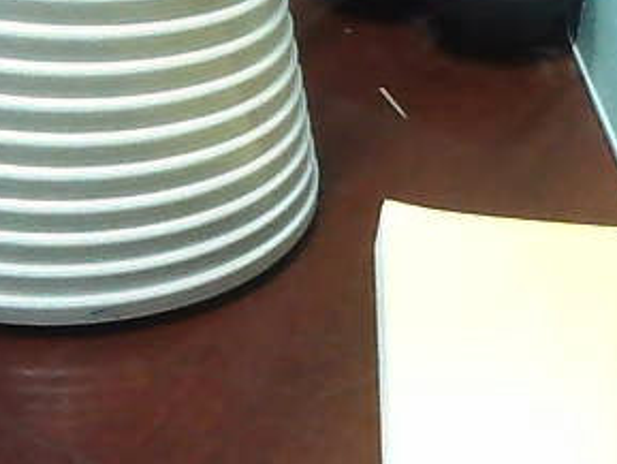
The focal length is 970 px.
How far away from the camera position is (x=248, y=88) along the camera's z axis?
1.004ft

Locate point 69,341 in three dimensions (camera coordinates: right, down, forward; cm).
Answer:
(-7.1, 3.3, 30.6)

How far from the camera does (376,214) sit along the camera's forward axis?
1.222ft

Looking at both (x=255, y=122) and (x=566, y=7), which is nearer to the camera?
(x=255, y=122)

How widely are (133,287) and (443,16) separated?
263 mm

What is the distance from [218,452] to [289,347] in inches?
1.82

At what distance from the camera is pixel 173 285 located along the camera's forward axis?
0.308 meters

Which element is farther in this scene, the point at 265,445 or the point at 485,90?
the point at 485,90

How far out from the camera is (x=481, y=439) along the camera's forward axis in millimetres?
260

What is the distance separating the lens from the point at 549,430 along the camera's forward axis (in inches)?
10.38

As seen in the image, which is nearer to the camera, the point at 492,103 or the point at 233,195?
the point at 233,195

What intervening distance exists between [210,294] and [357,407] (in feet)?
0.208

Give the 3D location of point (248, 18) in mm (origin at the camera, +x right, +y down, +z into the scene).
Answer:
(-18, -65, 299)

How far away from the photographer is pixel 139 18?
0.914 ft

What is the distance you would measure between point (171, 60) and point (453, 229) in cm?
11.5

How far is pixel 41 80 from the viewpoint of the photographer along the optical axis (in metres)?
0.277

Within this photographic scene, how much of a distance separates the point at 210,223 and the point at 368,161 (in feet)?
0.376

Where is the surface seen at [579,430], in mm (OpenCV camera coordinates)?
(75, 56, 264)

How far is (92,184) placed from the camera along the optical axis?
0.947ft

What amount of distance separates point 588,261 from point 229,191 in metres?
0.125

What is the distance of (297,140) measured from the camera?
1.102 feet
